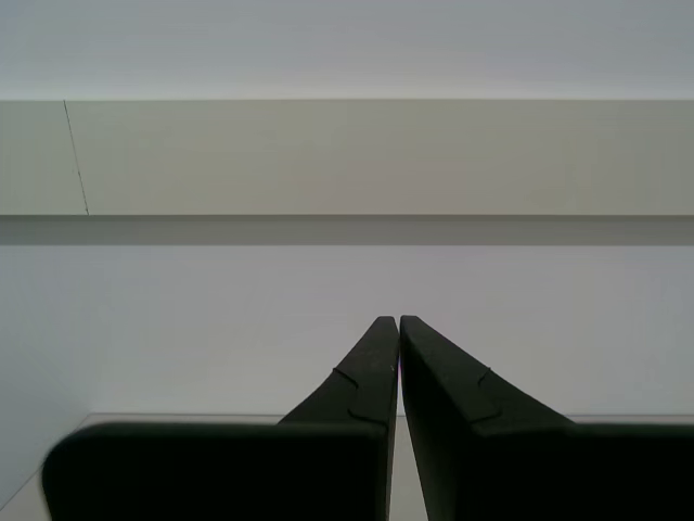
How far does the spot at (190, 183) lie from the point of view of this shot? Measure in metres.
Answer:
About 0.44 m
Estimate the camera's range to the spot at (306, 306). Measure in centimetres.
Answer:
About 56 cm
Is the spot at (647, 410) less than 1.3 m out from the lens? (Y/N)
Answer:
Y
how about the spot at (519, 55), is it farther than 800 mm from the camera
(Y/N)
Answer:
N
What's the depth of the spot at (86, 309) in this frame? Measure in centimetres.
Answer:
About 55 cm
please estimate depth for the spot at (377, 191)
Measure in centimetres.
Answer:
About 45 cm
